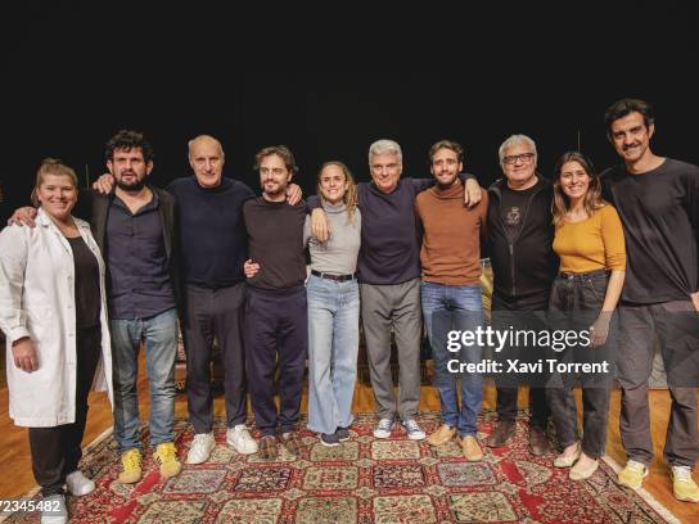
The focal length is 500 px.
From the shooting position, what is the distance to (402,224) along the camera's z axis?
2738 millimetres

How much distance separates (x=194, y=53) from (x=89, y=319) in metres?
3.96

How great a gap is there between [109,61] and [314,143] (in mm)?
2389

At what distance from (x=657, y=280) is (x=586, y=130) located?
158 inches

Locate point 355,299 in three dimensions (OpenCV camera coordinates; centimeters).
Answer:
(3, 21, 280)

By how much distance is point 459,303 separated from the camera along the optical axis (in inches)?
106

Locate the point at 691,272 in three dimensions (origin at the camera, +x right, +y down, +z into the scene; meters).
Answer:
(1.58, 0.05, 2.27)

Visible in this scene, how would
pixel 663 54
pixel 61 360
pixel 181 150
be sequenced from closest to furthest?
pixel 61 360 → pixel 663 54 → pixel 181 150

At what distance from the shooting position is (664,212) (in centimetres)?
224

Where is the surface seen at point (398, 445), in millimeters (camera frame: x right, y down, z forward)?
(286, 1056, 2869)

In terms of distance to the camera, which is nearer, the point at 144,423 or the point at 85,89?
the point at 144,423

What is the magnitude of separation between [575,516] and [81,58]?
5.81 m

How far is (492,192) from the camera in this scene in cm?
269

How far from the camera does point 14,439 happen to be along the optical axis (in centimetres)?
315

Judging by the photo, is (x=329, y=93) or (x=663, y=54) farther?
(x=329, y=93)

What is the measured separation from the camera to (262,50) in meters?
5.47

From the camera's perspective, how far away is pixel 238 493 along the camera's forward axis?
94.2 inches

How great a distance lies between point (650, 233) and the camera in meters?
2.27

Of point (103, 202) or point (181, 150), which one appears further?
point (181, 150)

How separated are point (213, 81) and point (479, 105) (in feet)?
10.3

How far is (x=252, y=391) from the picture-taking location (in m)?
2.78

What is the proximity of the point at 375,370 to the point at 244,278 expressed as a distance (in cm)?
93

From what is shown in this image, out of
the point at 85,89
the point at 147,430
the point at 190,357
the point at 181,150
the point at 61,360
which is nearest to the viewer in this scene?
the point at 61,360
